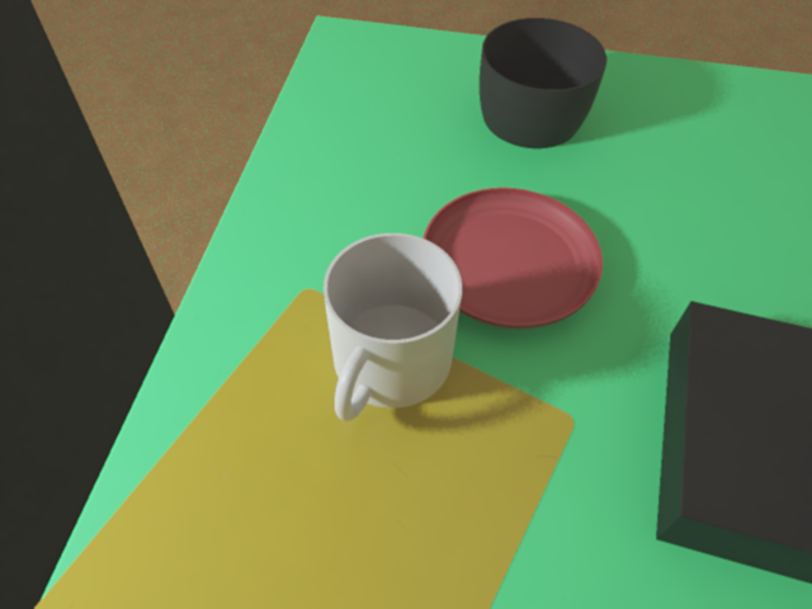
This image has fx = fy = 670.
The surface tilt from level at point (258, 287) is 0 degrees.
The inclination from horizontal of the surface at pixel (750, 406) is 0 degrees.
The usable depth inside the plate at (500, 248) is 1.4 cm.
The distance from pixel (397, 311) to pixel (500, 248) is 10.2 cm.
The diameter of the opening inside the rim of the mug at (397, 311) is 8.0 cm.
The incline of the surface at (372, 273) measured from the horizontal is 90 degrees.
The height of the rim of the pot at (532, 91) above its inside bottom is 6.4 cm.
